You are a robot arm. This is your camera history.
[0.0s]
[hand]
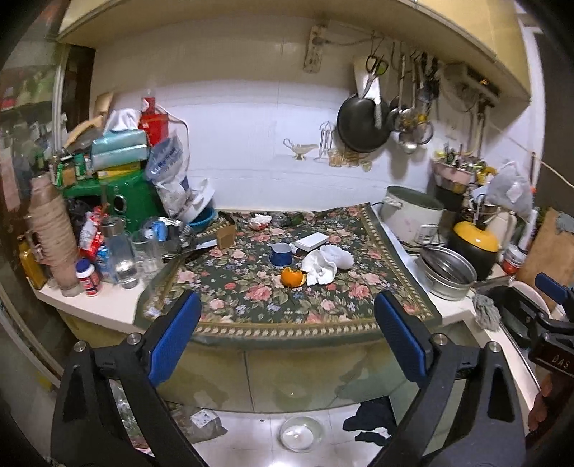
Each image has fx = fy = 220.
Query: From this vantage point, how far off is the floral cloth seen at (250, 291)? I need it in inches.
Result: 20.2 inches
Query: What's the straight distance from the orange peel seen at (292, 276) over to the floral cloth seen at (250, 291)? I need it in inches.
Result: 4.3 inches
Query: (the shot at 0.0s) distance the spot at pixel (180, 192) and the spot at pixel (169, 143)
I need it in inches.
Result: 6.4 inches
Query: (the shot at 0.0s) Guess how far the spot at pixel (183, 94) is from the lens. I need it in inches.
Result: 24.3 inches
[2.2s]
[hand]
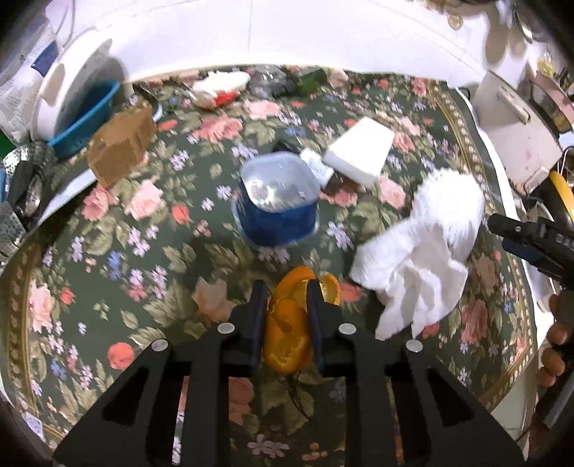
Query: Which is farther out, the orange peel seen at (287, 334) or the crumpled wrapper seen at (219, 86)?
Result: the crumpled wrapper
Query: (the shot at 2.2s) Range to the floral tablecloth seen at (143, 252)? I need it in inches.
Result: 6.0 inches
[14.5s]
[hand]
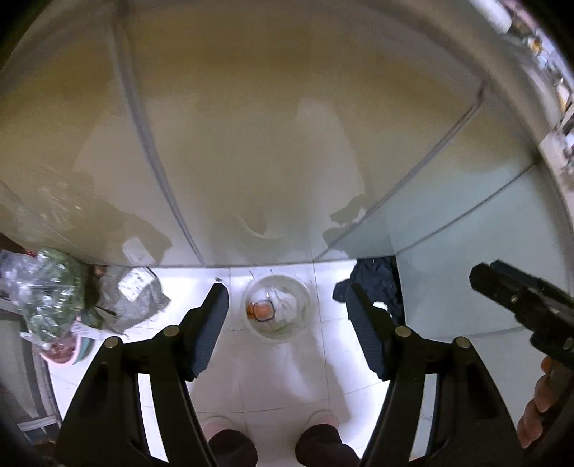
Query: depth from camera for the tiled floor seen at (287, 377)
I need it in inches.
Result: 22.9 inches
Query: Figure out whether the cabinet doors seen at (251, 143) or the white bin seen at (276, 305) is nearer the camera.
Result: the cabinet doors
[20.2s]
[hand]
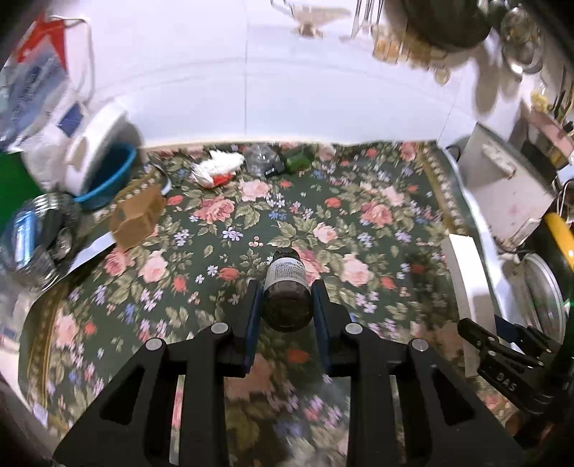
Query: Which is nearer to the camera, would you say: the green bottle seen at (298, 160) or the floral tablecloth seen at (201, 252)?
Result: the floral tablecloth
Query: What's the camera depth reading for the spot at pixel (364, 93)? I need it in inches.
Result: 12.8 inches
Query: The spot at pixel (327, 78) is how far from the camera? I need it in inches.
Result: 12.1 inches
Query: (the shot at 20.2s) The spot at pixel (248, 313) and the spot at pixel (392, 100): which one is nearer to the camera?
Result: the spot at pixel (248, 313)
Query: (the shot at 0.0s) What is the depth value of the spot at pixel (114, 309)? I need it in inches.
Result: 14.9 inches
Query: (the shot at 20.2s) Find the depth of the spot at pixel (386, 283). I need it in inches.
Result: 10.1 inches
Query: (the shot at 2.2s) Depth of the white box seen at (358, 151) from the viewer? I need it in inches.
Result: 7.3 inches
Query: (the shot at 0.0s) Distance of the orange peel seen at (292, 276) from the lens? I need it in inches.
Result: 20.8 inches
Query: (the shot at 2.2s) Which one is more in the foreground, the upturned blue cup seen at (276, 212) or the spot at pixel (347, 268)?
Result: the upturned blue cup seen at (276, 212)
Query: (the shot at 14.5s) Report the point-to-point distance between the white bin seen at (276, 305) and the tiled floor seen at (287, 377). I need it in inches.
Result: 9.6 inches
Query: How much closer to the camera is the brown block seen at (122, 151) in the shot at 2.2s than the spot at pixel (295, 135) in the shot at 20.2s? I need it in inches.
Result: 8.7 inches
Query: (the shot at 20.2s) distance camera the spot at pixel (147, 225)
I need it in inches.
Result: 10.2 inches
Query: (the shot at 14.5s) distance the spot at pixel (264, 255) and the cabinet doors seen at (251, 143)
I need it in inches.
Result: 16.6 inches
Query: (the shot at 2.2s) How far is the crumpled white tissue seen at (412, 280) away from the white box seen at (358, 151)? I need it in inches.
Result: 4.8 inches
